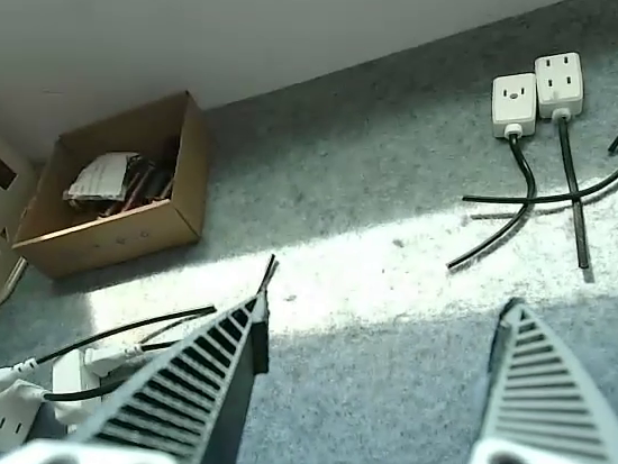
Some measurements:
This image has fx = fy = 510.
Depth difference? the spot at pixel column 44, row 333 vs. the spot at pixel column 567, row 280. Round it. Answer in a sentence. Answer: The spot at pixel column 44, row 333 sits deeper in the scene than the spot at pixel column 567, row 280, by 11 cm.
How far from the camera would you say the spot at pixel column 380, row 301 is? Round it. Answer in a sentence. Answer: Along the camera's viewing axis, the spot at pixel column 380, row 301 is 33 cm out.
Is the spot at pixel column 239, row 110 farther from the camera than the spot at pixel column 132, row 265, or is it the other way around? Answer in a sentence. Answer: Between the spot at pixel column 132, row 265 and the spot at pixel column 239, row 110, the one that lies farther from the camera is the spot at pixel column 239, row 110.
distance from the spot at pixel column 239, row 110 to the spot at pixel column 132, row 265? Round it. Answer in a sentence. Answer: The direct distance between the spot at pixel column 239, row 110 and the spot at pixel column 132, row 265 works out to 19 cm.
